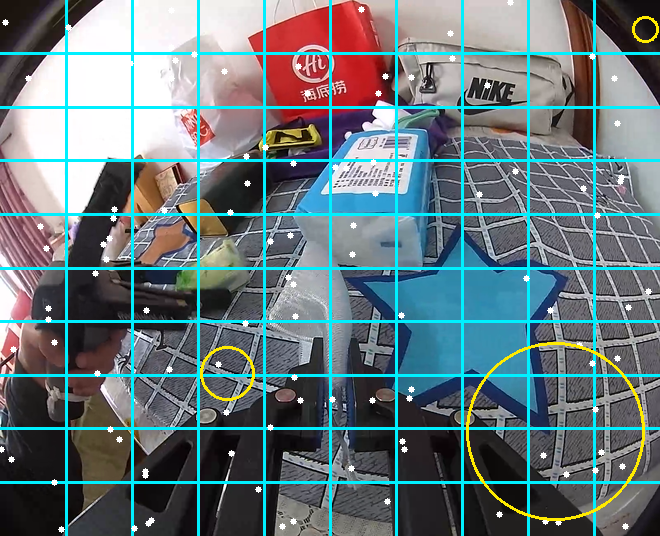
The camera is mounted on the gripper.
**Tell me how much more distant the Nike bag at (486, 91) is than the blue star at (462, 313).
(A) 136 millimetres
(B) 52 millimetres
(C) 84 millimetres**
(A) 136 millimetres

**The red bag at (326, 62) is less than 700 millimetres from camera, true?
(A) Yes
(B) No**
(A) Yes

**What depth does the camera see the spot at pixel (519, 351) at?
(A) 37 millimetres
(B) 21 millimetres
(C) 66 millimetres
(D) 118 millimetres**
(D) 118 millimetres

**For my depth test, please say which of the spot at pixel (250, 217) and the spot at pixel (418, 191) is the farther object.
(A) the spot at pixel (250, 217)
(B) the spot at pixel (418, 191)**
(A) the spot at pixel (250, 217)

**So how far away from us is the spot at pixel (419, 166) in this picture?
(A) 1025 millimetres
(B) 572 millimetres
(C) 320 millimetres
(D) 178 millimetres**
(D) 178 millimetres

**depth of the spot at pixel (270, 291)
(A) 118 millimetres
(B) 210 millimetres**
(B) 210 millimetres

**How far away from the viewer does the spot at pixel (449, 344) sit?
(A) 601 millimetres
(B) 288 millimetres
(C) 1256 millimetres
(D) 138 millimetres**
(D) 138 millimetres

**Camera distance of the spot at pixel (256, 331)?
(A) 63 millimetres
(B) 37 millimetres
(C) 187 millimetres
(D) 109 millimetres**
(C) 187 millimetres

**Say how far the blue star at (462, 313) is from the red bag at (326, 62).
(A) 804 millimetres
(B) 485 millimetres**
(B) 485 millimetres

